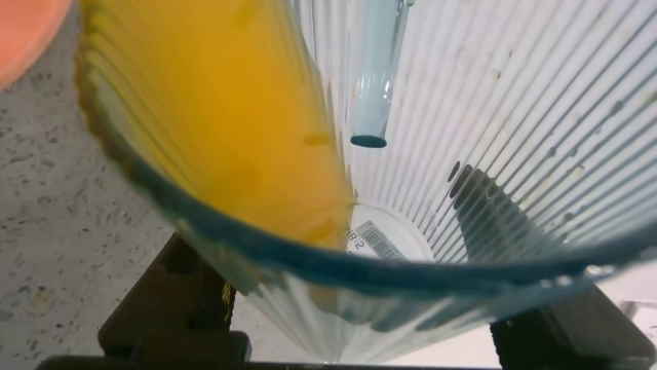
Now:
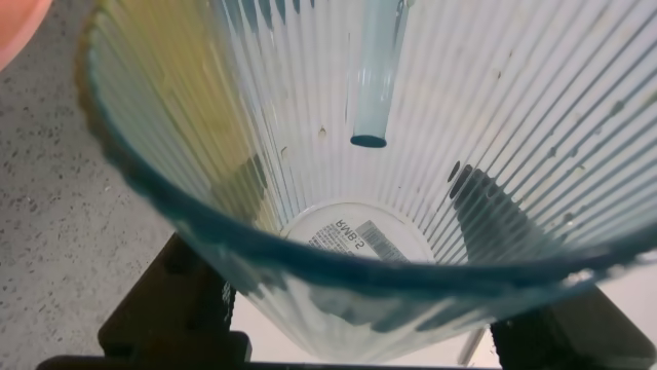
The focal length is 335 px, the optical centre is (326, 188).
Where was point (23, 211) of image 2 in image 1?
[119, 224]
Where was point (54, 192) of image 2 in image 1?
[145, 203]
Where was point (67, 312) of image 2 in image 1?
hidden
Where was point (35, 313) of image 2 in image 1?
hidden
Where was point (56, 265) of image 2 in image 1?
hidden
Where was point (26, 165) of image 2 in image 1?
[114, 179]
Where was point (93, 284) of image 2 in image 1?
hidden
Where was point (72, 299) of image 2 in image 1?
hidden
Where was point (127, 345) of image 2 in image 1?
on the gripper
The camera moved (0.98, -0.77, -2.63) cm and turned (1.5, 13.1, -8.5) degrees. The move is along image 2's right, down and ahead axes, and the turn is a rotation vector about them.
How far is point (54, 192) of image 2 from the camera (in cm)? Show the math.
Match in image 1: (145, 203)
Lens distortion: small
Without the rotation = (145, 203) rotated by (-1.5, -13.1, 8.5) degrees = (29, 177)
Shift in x = 29 − 54 = -25 px
Pixels from centre = 29 − 326 = -297 px
Depth = (focal length × move right − pixels from centre × move ahead) ÷ shift = (335 × 0.98 − (-297) × (-2.63)) ÷ (-25) = (328.3 − 781.11) ÷ (-25) = -452.81 ÷ (-25) = 18.1 cm
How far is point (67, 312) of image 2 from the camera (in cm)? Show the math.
Match in image 1: hidden, so can't triangulate
Depth by eye ≈ 21.6 cm
